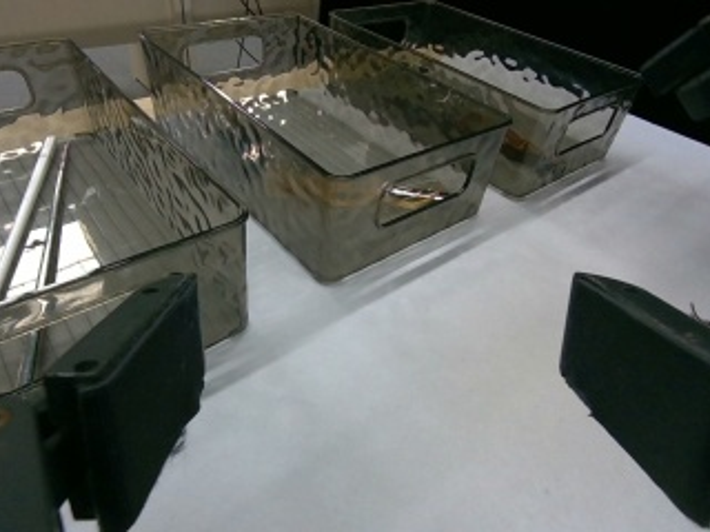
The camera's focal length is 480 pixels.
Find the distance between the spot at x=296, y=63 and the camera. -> That's 479 mm.
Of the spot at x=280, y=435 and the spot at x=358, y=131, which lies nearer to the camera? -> The spot at x=280, y=435 is closer to the camera.
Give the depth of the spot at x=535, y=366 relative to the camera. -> Estimated at 264 mm.
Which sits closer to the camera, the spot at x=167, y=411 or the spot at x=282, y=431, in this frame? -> The closer one is the spot at x=167, y=411.
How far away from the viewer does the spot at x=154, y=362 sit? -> Roughly 72 mm from the viewpoint.
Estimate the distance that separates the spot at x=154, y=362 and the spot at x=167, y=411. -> About 10 mm, straight-line.
